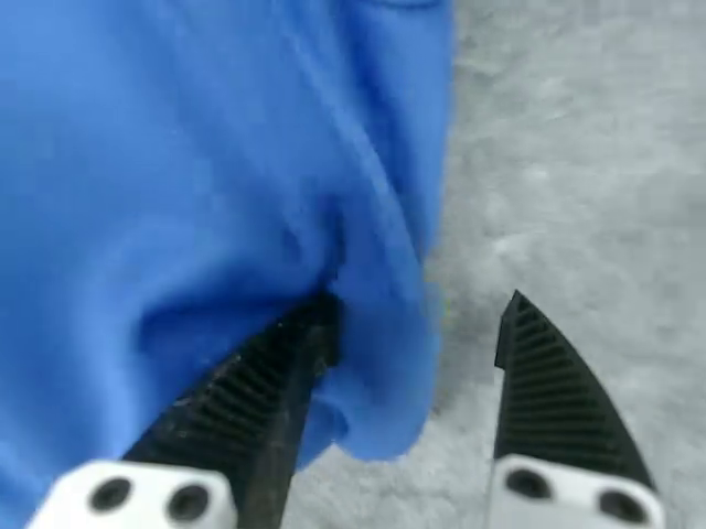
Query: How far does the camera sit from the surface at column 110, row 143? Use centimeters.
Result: Depth: 12.2 cm.
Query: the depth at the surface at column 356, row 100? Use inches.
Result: Around 4.5 in.
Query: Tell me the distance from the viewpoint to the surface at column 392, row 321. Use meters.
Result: The camera is 0.133 m from the surface at column 392, row 321.
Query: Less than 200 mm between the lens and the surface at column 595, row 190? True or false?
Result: True
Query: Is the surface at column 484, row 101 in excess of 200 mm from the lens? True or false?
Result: False
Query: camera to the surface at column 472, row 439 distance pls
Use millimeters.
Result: It's 172 mm away.
